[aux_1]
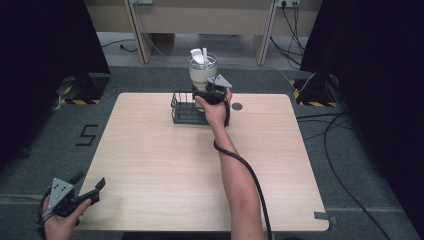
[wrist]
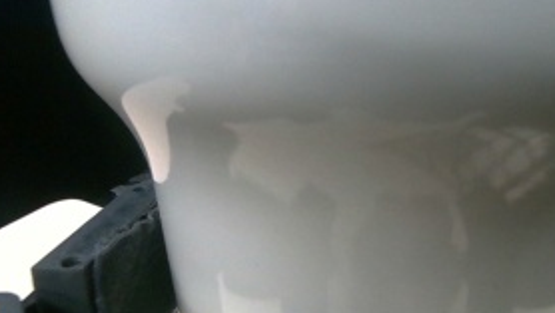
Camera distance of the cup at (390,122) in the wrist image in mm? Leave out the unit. 45
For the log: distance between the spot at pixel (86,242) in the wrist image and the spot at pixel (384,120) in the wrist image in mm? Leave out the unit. 51
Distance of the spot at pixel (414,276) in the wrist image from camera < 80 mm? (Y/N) Y
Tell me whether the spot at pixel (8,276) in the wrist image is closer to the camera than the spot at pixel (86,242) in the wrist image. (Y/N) N
